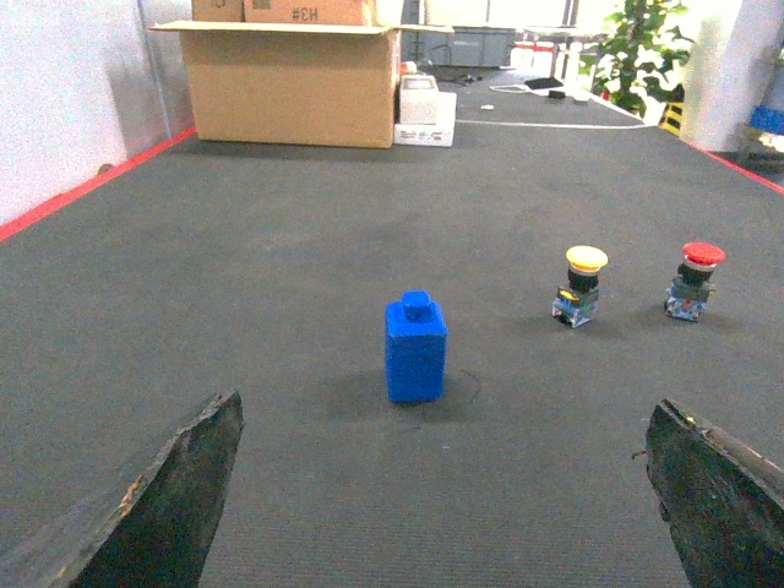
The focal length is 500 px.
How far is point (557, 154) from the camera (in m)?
1.154
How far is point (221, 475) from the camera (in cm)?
9.2
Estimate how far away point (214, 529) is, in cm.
9.0
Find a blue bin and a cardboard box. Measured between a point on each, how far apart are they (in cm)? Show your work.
Blue bin: pixel (418, 331), depth: about 39.0 cm
Cardboard box: pixel (431, 135), depth: about 116.9 cm
Offset across the image: about 42.6 cm
Depth offset = 116.9 - 39.0 = 77.9 cm
Total distance = sqrt(offset across the image^2 + depth offset^2) = sqrt(42.6^2 + 77.9^2) = 88.8 cm
